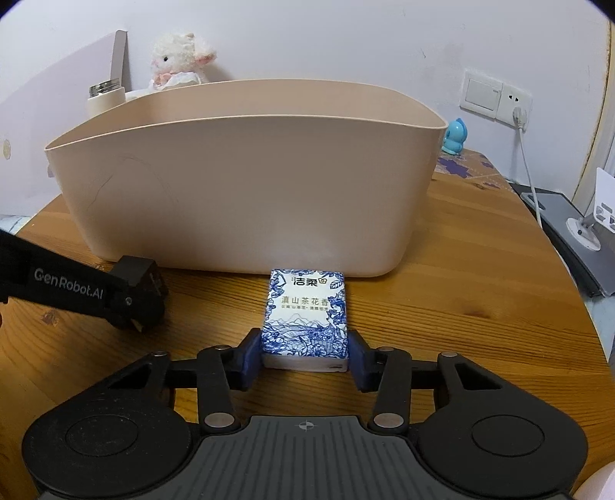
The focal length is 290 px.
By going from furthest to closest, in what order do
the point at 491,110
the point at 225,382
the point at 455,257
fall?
1. the point at 491,110
2. the point at 455,257
3. the point at 225,382

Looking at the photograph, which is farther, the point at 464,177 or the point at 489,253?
the point at 464,177

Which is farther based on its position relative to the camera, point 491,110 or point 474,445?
point 491,110

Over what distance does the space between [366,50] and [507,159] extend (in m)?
0.392

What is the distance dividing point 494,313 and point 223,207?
0.692 ft

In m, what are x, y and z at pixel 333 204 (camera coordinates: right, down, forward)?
(0.014, -0.036, 0.154)

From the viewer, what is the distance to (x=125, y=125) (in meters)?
0.241

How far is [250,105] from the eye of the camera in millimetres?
287

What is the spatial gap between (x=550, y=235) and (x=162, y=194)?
58.3 cm

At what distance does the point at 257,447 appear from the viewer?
0.160 ft

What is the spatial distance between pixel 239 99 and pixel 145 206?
0.662 feet

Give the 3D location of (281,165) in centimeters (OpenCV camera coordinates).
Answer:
(-1.3, -5.2, 13.7)

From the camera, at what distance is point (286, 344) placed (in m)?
0.134

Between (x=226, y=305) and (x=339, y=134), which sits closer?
(x=339, y=134)

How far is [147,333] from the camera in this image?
0.551 ft

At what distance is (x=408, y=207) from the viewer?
6.33 inches

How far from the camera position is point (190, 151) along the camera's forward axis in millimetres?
130

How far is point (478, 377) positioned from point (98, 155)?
213 millimetres

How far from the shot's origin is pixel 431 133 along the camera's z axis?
0.411 feet

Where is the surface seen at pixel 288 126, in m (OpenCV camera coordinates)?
(-0.009, -0.066, 0.121)

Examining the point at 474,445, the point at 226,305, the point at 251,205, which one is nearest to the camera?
the point at 474,445

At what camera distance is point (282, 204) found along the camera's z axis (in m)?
0.155

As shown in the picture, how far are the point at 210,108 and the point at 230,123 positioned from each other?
0.733 ft
